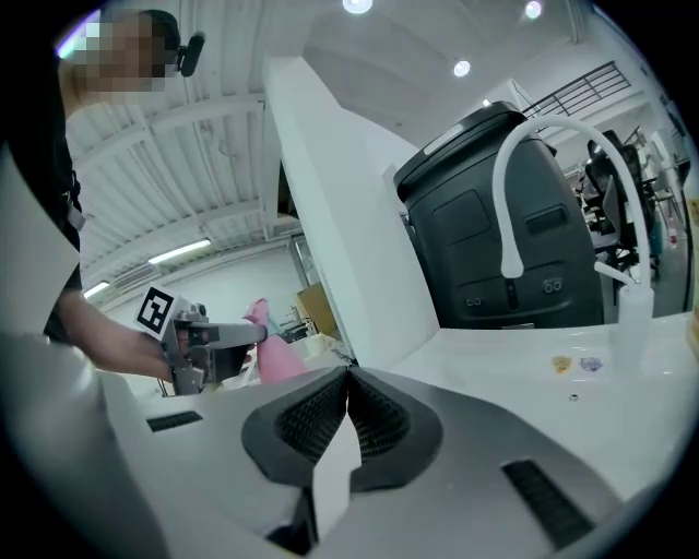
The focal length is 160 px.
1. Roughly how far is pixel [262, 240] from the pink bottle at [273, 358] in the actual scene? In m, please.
3.827 m
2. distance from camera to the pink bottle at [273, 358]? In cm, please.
21.3 cm
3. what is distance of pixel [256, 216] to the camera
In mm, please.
2694 mm
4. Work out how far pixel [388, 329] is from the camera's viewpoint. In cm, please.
42.3 cm
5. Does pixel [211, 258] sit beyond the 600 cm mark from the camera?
no
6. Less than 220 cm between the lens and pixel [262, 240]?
no
